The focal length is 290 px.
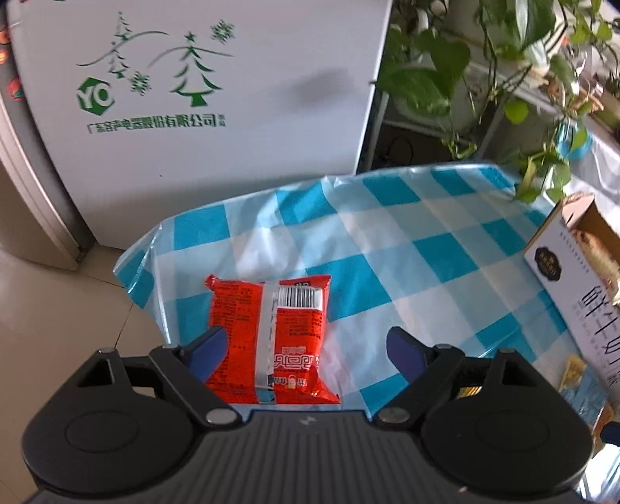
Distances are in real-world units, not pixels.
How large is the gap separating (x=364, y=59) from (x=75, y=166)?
1.516 ft

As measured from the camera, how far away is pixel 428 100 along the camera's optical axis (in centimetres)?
21.4

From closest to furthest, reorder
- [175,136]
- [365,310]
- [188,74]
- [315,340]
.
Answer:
[315,340], [365,310], [188,74], [175,136]

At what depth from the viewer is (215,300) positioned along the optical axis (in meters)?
0.188

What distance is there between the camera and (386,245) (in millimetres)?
273

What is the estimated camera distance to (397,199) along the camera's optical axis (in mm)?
325

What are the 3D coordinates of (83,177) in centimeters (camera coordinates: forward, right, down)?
(37.8, -38.7, -13.1)

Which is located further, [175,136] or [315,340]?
[175,136]

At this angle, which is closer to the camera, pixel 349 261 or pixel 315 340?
pixel 315 340

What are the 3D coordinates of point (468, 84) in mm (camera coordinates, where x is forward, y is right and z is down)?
(253, 177, -189)

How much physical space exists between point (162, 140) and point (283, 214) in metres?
0.195

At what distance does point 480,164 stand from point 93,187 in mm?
656

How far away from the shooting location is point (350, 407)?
172 mm

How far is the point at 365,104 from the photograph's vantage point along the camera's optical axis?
268mm

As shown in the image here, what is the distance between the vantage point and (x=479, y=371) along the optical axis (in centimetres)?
7.8

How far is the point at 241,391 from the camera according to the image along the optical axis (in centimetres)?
15.5

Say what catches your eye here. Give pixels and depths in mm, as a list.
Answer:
- table [428, 241]: 282 mm
- red snack packet [271, 334]: 175 mm

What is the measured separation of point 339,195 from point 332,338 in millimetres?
168
